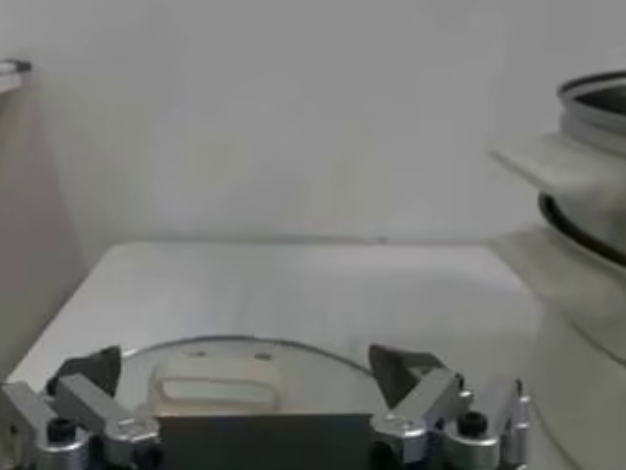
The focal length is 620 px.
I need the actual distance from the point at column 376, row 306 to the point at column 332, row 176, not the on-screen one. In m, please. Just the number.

0.187

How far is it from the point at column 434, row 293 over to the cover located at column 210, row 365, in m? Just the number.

0.307

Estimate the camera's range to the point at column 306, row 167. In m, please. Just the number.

0.723

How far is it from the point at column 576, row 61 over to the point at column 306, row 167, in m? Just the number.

0.300

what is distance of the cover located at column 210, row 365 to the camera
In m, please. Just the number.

0.380

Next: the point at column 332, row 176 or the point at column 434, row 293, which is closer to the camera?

point at column 434, row 293

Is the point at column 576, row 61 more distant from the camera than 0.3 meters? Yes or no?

Yes

